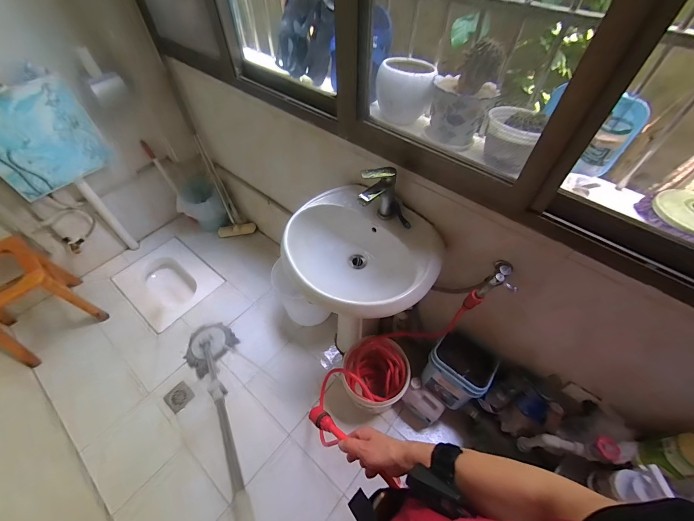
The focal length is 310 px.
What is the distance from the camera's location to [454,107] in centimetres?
75.1

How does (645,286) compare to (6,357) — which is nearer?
(645,286)

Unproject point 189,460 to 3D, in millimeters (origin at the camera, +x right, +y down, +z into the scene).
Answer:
(-591, 746, 1151)

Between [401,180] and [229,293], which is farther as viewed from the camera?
[229,293]

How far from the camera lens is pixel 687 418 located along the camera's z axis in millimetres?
735

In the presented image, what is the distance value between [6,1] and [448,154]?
1.518 metres

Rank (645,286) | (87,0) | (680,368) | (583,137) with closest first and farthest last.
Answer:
(583,137), (645,286), (680,368), (87,0)

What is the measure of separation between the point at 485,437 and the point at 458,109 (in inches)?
41.83

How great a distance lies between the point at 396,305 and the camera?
30.91 inches

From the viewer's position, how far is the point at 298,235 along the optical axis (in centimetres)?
88.9

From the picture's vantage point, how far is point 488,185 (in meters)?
0.732

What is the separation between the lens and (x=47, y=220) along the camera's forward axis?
4.596ft

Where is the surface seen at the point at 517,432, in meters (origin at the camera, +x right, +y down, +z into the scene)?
(0.561, 0.567, 1.012)

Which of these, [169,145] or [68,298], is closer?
[68,298]

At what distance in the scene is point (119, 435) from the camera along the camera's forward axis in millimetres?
1226

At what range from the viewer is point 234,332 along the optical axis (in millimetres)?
1485

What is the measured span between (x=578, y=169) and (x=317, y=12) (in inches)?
34.65

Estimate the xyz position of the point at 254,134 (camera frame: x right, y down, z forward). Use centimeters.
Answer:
(-39.2, -53.4, 130.4)

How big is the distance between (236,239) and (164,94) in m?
0.799

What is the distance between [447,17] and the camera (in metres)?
0.775

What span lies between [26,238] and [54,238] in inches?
3.76

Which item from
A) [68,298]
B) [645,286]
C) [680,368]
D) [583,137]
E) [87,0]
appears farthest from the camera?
[68,298]

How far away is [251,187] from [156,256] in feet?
2.353
